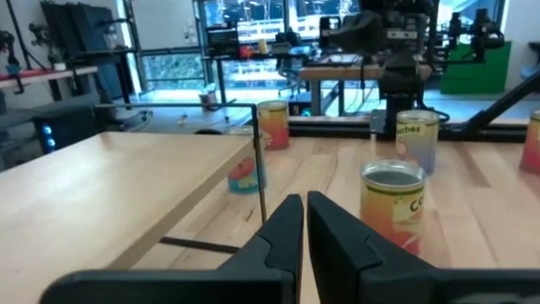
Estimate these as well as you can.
how much further is the spot at (x=479, y=138) than the spot at (x=255, y=143) from the cam
In cm, please. Format: JSON
=> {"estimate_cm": 34.1}
How far is the spot at (x=455, y=110) from the spot at (x=82, y=175) in cm? Format: JSON
=> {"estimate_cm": 383.0}
Which has the lower depth value, the spot at (x=433, y=167) or the spot at (x=92, y=49)? Format: JSON
=> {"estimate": "spot at (x=433, y=167)"}
Give me the range from the camera to the spot at (x=455, y=110). In cm, please. Format: JSON
=> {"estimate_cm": 340.7}
Give the depth of the spot at (x=97, y=203) relative to the camera. In cm, please. Format: JSON
=> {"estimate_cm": 21.4}
How far back from the lens is the spot at (x=82, y=175) in cm? Format: JSON
=> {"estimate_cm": 26.2}
